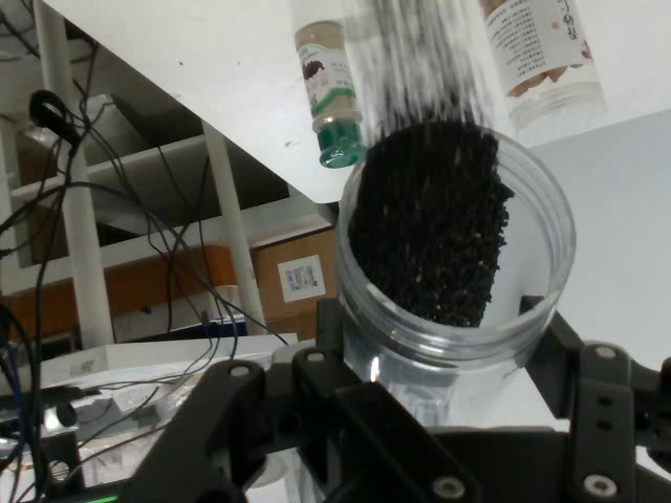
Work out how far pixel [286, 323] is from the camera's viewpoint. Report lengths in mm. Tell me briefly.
Approximately 1451 mm.
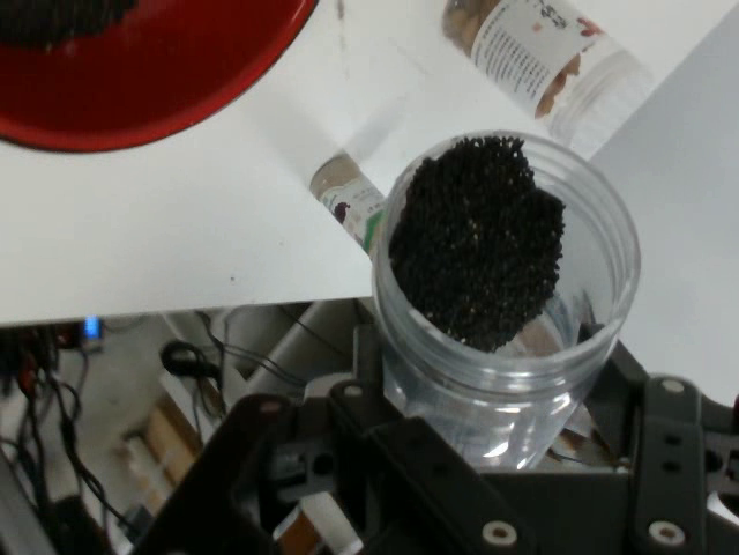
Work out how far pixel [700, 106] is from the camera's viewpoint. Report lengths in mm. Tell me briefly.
Approximately 949 mm.
